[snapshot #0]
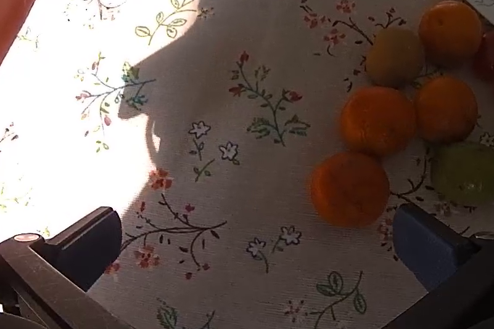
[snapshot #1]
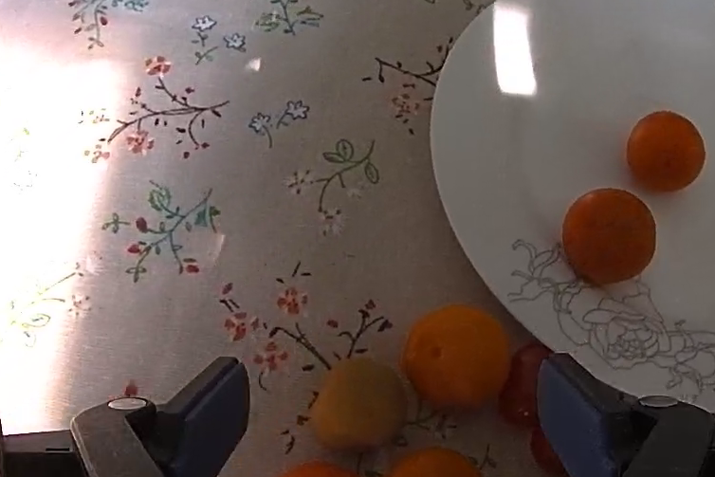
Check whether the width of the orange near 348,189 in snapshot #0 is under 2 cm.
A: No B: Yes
A

